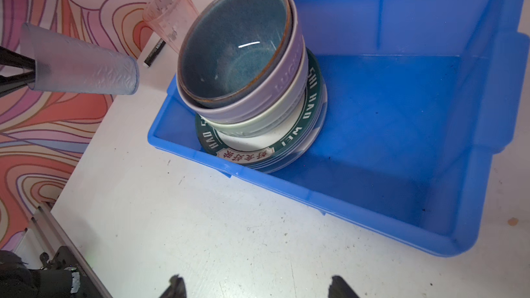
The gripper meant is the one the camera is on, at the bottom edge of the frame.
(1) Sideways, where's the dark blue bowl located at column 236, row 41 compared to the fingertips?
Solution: left 2.4 centimeters
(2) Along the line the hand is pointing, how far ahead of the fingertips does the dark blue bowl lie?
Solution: approximately 26.6 centimeters
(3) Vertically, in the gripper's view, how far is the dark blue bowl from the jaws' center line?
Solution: up 9.4 centimeters
